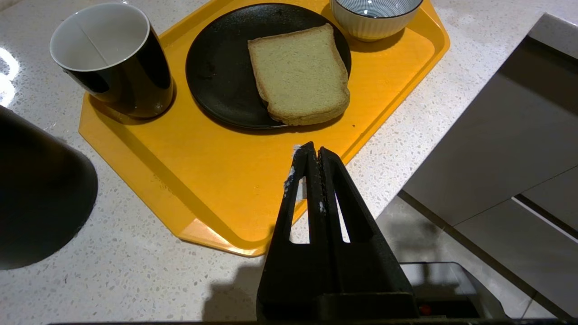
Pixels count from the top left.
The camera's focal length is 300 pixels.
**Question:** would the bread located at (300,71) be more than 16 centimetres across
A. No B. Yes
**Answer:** A

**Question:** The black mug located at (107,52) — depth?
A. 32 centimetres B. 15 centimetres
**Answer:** A

